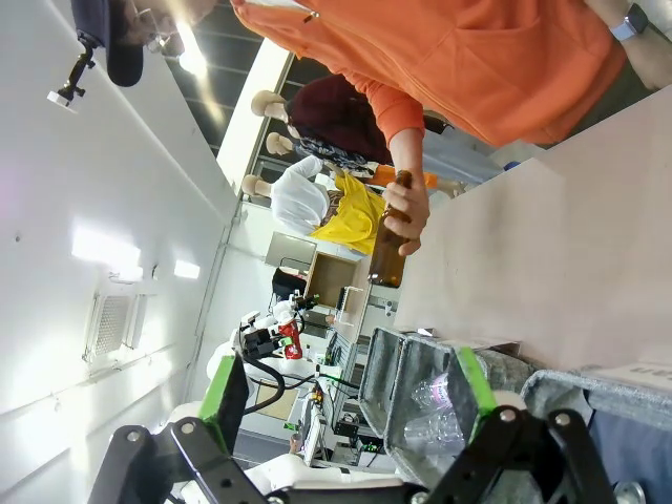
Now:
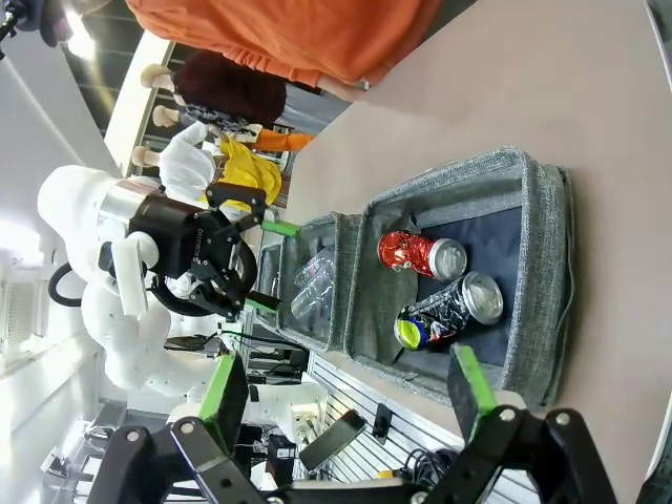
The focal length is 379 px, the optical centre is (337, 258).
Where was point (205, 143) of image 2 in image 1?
[319, 175]
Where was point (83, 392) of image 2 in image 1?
[171, 400]
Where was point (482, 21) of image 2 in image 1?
out of view
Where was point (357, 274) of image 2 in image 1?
hidden
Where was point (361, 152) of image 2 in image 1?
[512, 252]
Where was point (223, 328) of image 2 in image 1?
[321, 370]
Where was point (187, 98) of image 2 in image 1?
[302, 130]
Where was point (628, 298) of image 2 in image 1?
out of view
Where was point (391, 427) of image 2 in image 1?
out of view
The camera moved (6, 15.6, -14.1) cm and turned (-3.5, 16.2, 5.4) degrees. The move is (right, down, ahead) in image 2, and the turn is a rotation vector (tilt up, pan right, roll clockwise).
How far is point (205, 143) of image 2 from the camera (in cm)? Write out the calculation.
Same point in image 1: (319, 175)
Lens distortion: too large to triangulate
Depth by eye ~ 256.6 cm
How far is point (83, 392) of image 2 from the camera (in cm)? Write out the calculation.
Same point in image 1: (171, 400)
Lens distortion: too large to triangulate
Depth by eye ~ 373.0 cm
